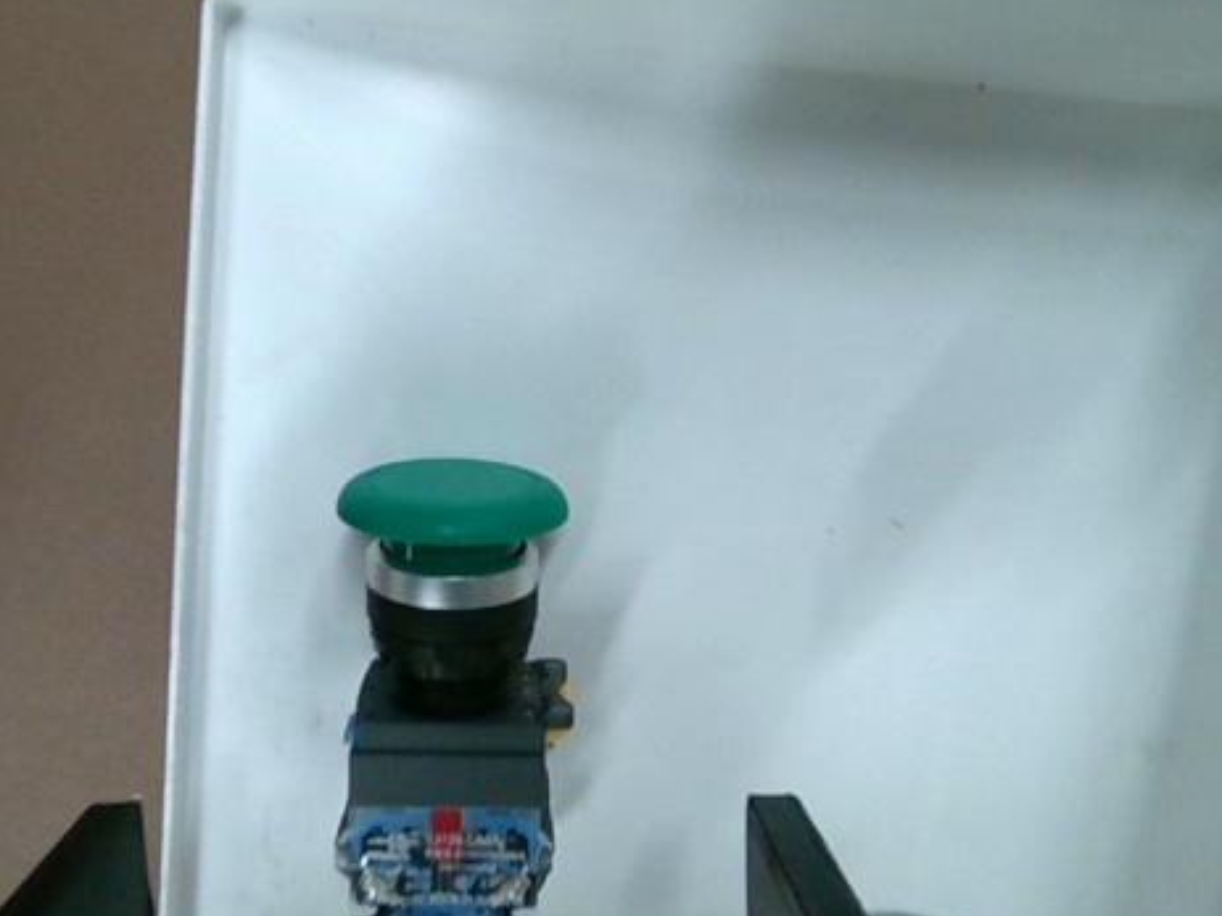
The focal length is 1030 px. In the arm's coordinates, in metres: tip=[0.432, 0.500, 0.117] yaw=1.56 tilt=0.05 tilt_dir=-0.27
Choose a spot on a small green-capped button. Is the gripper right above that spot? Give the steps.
Small green-capped button: at (447, 690)
Where the gripper would land: (446, 805)
Error right in the image ≈ 0.000 m
Error up in the image ≈ 0.016 m
Image right, in the arm's axes = (cos(yaw), sin(yaw)) = (cos(1.56), sin(1.56)) = (0.011, 1.000)
Image up, in the arm's axes = (-sin(yaw), cos(yaw)) = (-1.000, 0.011)
Move = error right · image right + error up · image up = 0.000 · (0.011, 1.000) + 0.016 · (-1.000, 0.011) = (-0.016, 0.000) m
Target = tip + move = (0.432, 0.500) + (-0.016, 0.000) = (0.416, 0.500) m
Length of the move = √((-0.016)² + 0.000²) = 0.016 m
Lined up (within 0.02 m)? 0.016 < 0.02, so yes
